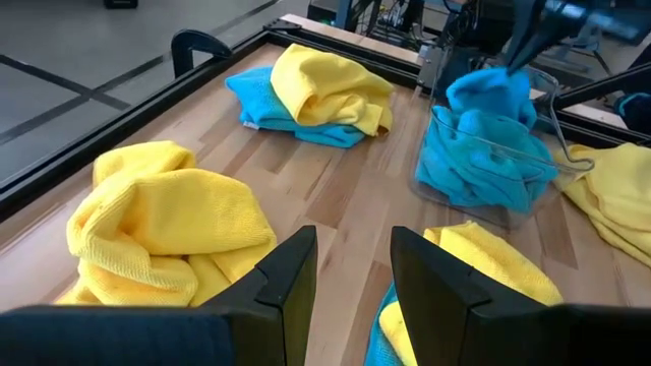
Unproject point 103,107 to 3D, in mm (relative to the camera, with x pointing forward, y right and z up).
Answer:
(1788, -1230, 432)

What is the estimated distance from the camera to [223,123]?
17.47 inches

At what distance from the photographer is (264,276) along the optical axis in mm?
70

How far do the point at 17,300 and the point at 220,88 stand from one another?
355 millimetres

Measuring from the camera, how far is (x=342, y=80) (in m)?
0.47

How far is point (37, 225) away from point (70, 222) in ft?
0.33

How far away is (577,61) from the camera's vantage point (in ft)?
11.71

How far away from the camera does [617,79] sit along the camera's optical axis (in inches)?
19.71

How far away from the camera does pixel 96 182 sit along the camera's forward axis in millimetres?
326

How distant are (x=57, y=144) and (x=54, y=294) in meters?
1.68

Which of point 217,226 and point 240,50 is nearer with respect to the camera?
point 217,226

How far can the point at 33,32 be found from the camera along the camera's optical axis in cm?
222.7

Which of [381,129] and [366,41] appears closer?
[381,129]

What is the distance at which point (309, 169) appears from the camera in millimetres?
410

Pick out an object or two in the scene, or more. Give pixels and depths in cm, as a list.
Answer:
- teal microfiber towel (489, 94): 42.1 cm

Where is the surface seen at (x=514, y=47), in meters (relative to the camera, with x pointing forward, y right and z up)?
(0.388, 0.222, 0.165)

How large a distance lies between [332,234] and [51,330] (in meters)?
0.31

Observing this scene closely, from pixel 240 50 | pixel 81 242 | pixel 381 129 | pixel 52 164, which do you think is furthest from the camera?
pixel 240 50
